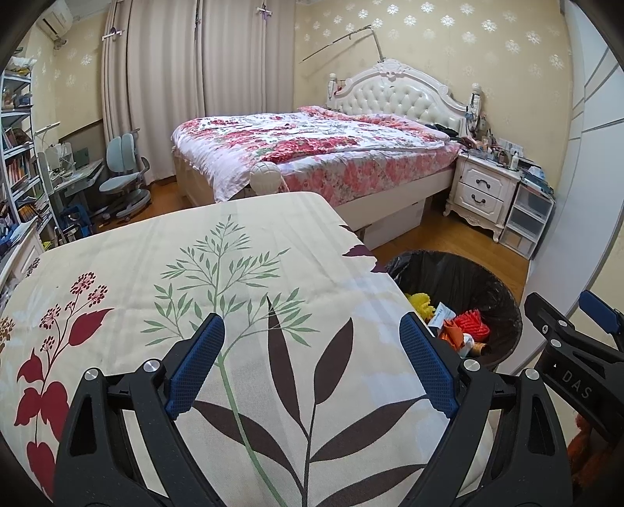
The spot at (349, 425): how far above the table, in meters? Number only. 0.000
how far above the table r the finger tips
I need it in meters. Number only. 0.084
